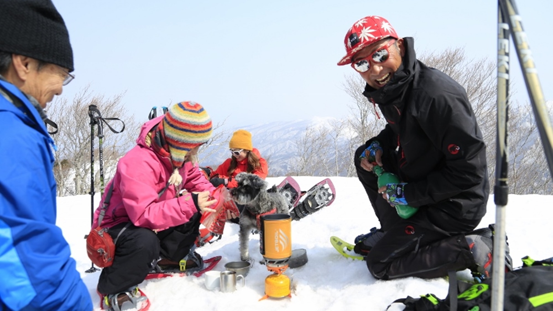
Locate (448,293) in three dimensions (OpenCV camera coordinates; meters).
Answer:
(1.07, 0.87, 2.34)

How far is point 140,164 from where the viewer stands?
2.99 metres

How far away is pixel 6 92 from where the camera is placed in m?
1.38

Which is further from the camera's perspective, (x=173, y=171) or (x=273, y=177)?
(x=273, y=177)

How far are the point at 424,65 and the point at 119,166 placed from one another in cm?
258

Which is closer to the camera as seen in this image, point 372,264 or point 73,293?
point 73,293

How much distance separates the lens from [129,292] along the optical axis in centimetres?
292

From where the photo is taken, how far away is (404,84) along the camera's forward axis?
112 inches

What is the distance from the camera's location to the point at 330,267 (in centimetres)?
355

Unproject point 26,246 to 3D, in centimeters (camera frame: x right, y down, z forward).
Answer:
(-85, 31, 127)

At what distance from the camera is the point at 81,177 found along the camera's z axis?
17.2m

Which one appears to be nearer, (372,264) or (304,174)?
(372,264)

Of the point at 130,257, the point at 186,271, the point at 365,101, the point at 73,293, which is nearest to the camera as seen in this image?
the point at 73,293

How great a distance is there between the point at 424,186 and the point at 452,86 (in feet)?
2.55

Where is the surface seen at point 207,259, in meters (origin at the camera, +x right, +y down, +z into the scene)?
(-0.70, 1.07, 3.82)

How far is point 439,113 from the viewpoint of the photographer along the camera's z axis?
2.68m

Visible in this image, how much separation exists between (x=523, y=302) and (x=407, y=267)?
1.15m

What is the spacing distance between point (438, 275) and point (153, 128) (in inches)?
104

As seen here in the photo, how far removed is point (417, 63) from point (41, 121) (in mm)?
2610

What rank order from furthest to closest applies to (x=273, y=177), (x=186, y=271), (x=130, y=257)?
(x=273, y=177) → (x=186, y=271) → (x=130, y=257)

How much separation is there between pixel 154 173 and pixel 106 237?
61 centimetres

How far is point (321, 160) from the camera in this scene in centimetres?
2870

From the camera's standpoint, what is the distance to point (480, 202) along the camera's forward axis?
112 inches
